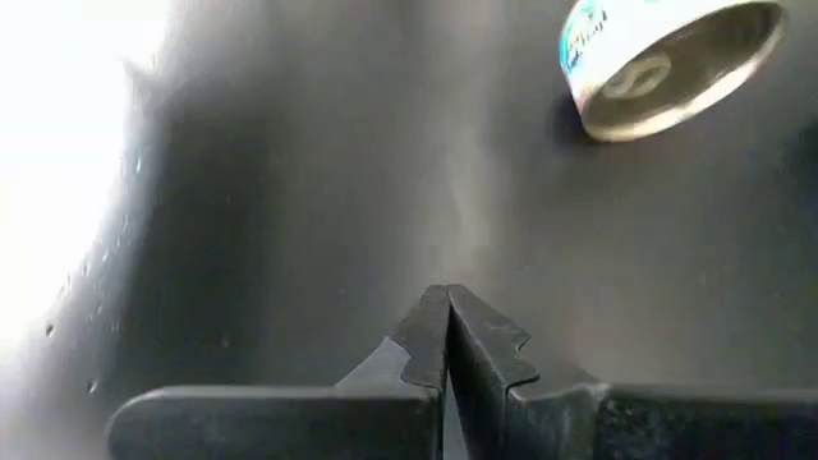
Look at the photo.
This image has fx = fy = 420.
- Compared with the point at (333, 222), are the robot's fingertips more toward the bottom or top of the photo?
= Bottom.
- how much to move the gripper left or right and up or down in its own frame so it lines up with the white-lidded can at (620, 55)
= 7.9 centimetres to the right, 6.7 centimetres up.
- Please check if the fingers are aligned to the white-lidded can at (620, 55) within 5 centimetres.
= No.
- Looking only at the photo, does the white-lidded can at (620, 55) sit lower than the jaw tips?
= No.
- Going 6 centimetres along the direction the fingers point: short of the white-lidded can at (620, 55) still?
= Yes.
